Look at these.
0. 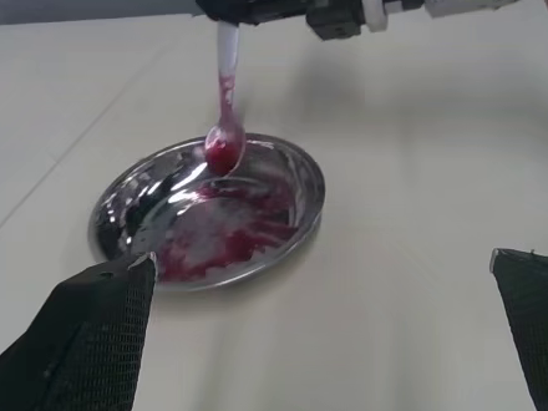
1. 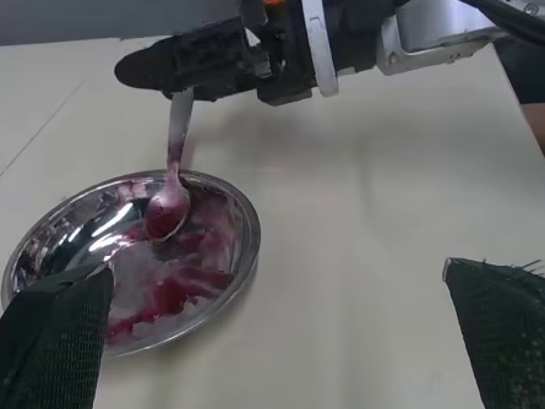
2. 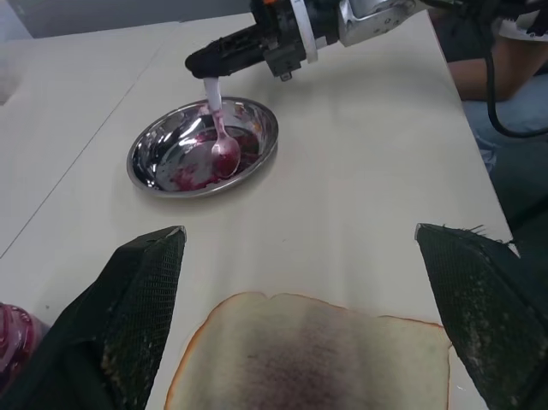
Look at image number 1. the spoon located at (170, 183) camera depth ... 29.7 cm
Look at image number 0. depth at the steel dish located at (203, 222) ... 30.7 cm
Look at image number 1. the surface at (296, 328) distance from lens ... 23.0 cm
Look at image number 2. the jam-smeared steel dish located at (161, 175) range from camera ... 31.0 cm
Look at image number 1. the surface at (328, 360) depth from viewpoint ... 21.6 cm
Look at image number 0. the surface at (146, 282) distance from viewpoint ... 9.8 cm
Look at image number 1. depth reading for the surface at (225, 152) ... 35.6 cm
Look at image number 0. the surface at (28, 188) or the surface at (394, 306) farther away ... the surface at (28, 188)
